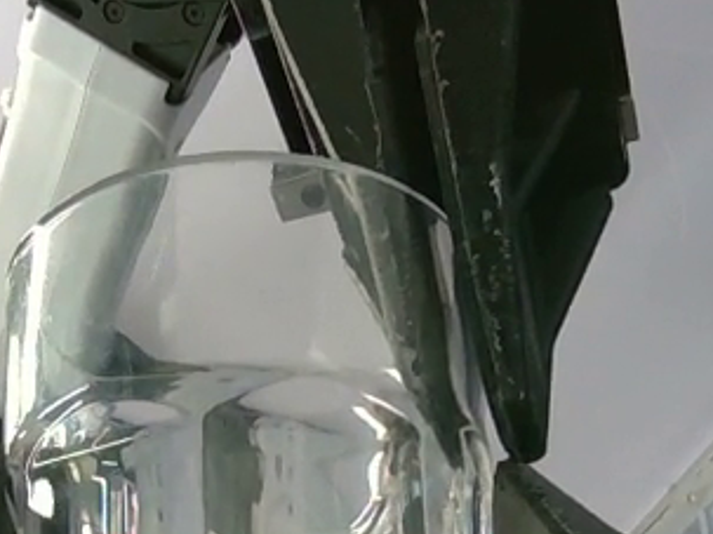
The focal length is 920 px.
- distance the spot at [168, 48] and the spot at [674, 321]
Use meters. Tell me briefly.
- Roughly 0.500 m in a straight line.
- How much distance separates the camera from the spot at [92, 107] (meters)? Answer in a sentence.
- It's roughly 0.289 m from the lens.
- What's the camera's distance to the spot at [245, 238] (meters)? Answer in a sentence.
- It's 0.124 m away.
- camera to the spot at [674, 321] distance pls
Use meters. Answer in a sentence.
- The camera is 0.673 m from the spot at [674, 321].
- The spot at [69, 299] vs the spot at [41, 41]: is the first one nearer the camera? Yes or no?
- yes
